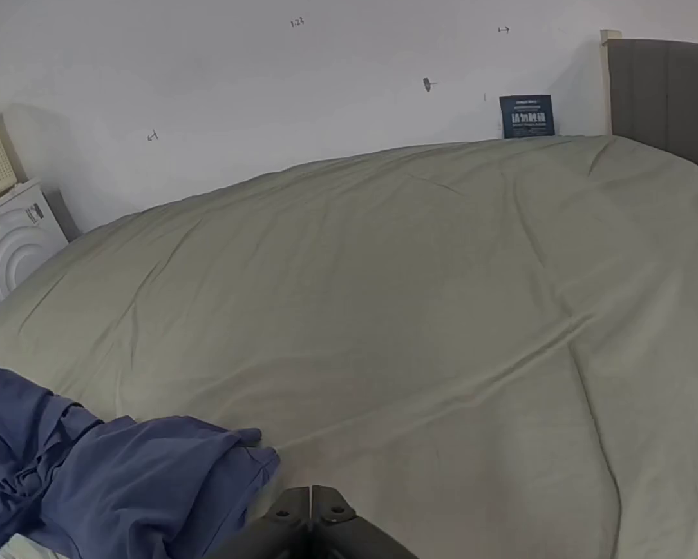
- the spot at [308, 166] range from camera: 107cm
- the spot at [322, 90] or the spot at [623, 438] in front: the spot at [623, 438]
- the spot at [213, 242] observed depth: 68cm
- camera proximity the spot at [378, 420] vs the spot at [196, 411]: the spot at [378, 420]
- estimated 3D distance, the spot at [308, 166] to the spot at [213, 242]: 49cm
